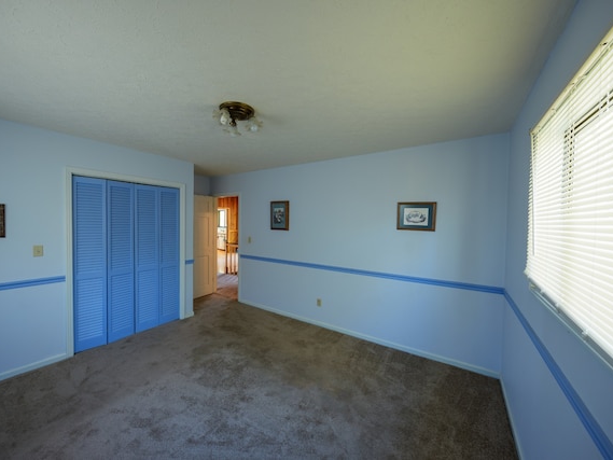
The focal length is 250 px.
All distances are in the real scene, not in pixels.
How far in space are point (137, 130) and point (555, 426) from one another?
357 cm

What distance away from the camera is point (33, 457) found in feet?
4.95

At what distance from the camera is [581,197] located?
99cm

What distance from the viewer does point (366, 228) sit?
3242 mm

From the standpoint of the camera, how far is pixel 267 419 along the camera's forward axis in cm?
189

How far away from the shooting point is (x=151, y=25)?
111 cm

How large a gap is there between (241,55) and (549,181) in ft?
5.70

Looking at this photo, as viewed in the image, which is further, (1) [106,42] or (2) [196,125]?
(2) [196,125]

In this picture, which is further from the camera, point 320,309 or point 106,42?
point 320,309

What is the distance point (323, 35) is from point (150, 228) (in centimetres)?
320

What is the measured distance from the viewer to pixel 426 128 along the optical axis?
2.34 meters

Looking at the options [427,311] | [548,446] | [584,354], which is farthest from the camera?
[427,311]

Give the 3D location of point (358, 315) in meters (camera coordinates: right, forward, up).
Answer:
(0.68, 3.31, -1.13)

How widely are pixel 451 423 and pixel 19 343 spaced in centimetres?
390

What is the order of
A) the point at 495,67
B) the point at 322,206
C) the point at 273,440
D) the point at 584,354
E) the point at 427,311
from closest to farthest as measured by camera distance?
the point at 584,354, the point at 495,67, the point at 273,440, the point at 427,311, the point at 322,206

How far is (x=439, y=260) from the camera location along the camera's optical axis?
278 centimetres

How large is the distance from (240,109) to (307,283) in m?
2.64

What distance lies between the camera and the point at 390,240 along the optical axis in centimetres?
307

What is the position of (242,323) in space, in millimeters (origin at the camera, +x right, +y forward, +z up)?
(-943, 3615, -1382)

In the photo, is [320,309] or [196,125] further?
[320,309]

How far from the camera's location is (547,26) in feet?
3.74

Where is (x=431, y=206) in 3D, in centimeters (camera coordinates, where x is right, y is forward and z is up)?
(138, 280, 26)

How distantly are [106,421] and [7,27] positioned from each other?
2480 millimetres
